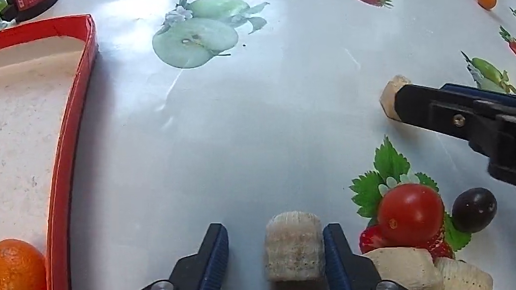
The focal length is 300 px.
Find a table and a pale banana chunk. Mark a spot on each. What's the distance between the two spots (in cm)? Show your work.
Table: at (269, 108), depth ≈ 17.0 cm
Pale banana chunk: at (292, 247), depth ≈ 11.4 cm
Gap in the image plane ≈ 6.4 cm
Depth gap = 17.0 - 11.4 = 5.6 cm
Straight-line distance = √(gap in the image plane² + depth gap²) = √(6.4² + 5.6²) = 8.5 cm
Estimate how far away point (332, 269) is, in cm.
10.0
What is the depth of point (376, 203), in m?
0.148
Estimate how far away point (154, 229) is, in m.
0.126
